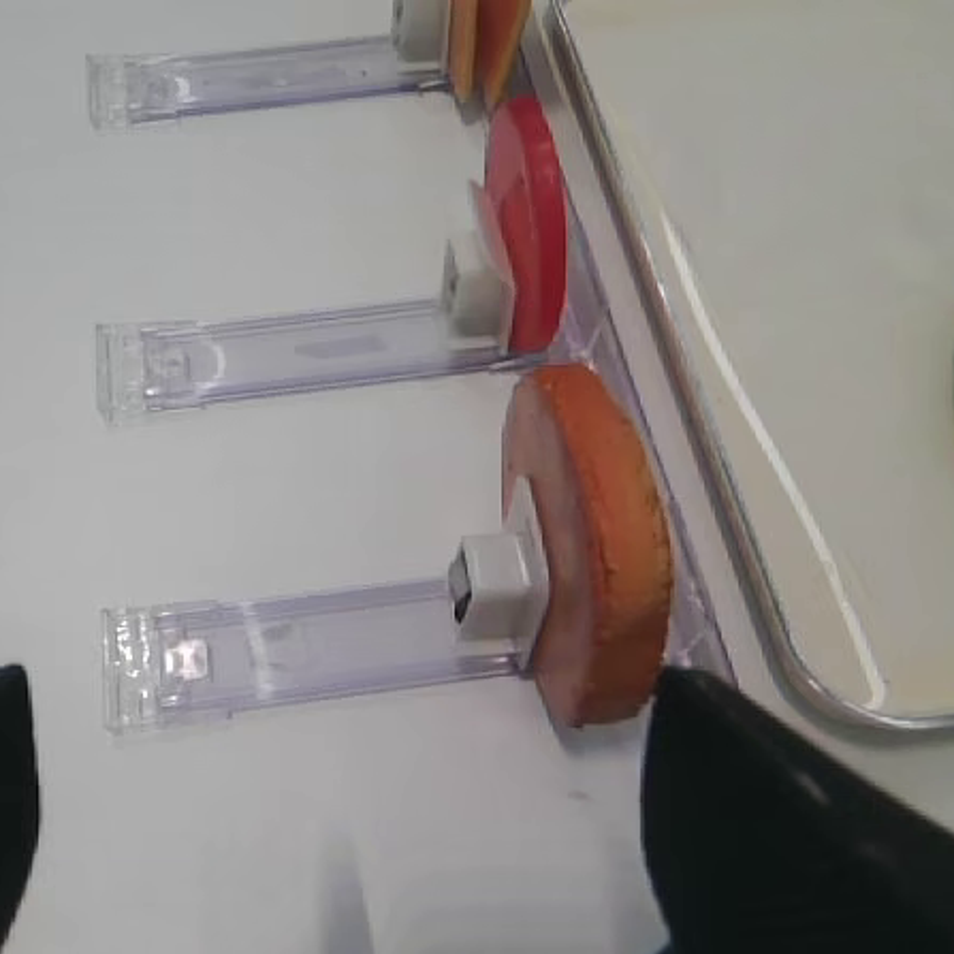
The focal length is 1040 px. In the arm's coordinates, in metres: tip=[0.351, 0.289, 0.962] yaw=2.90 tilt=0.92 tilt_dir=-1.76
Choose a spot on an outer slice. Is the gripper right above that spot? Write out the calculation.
Outer slice: pixel (573, 442)
Where the gripper would land: (377, 936)
Error right in the image ≈ 0.052 m
Error up in the image ≈ 0.095 m
Image right, in the arm's axes = (cos(yaw), sin(yaw)) = (cos(2.90), sin(2.90)) = (-0.971, 0.239)
Image up, in the arm's axes = (-sin(yaw), cos(yaw)) = (-0.239, -0.971)
Move = error right · image right + error up · image up = 0.052 · (-0.971, 0.239) + 0.095 · (-0.239, -0.971) = (-0.073, -0.080) m
Target = tip + move = (0.351, 0.289) + (-0.073, -0.080) = (0.278, 0.209) m
Distance to move = √((-0.073)² + (-0.080)²) = 0.108 m
Lined up (within 0.02 m)? 0.108 ≥ 0.02, so no
